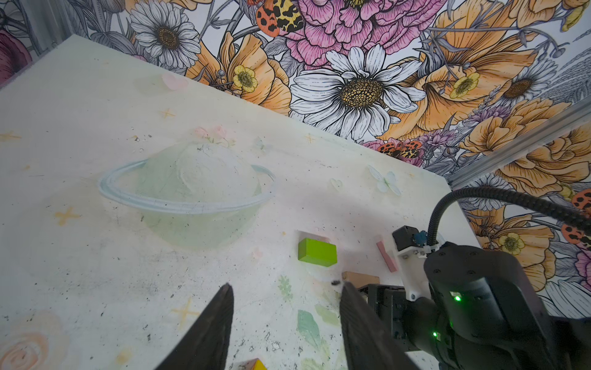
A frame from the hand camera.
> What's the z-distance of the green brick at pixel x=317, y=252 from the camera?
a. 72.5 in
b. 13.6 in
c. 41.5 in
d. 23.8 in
b.
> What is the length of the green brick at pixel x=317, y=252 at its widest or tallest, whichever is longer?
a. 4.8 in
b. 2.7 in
b.
